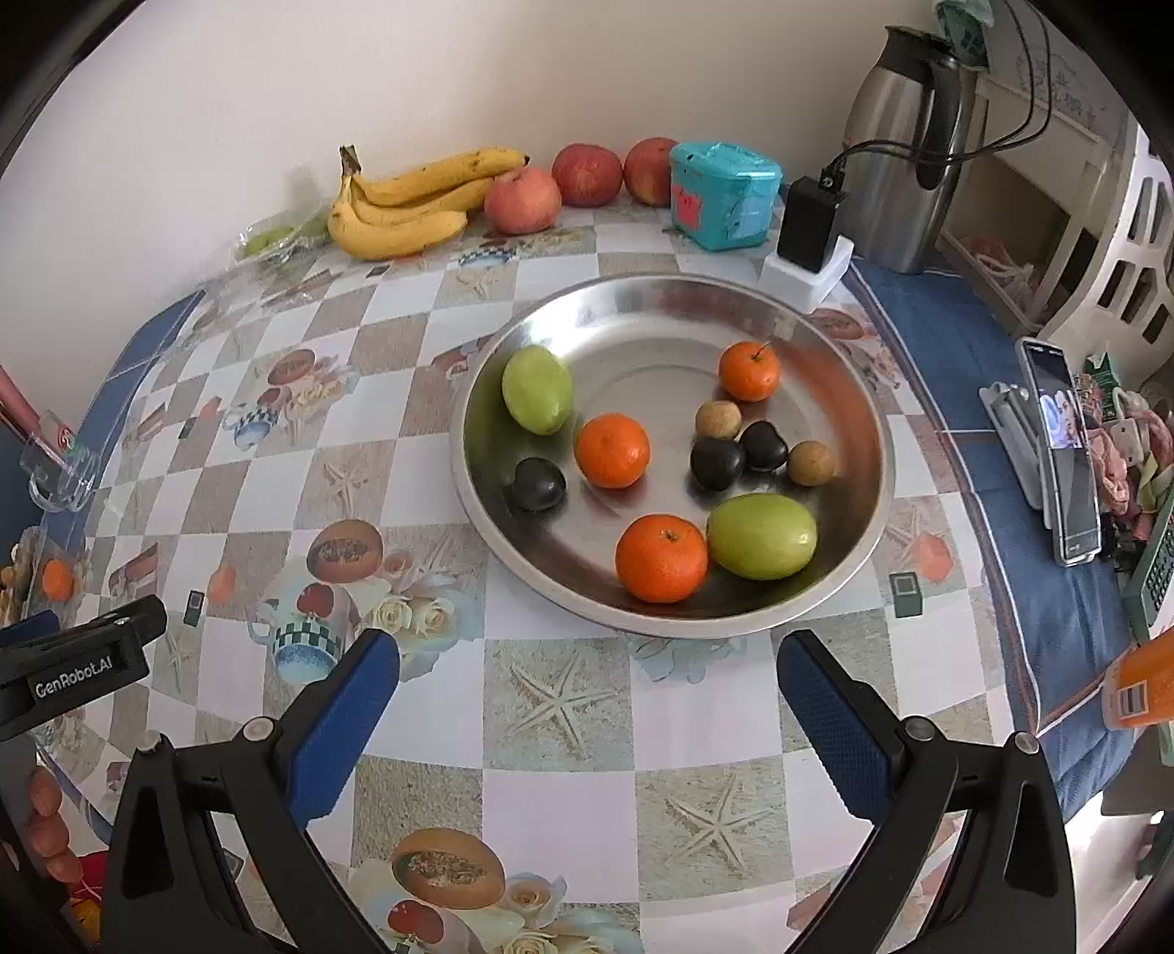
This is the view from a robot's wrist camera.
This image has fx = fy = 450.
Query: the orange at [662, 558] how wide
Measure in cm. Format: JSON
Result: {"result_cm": 3.9}
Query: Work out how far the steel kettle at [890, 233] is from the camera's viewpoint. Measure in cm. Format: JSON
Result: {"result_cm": 30.8}
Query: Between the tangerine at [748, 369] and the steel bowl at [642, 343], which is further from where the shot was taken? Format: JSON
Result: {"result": "steel bowl"}
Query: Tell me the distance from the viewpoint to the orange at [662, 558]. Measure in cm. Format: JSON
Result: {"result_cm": 17.9}
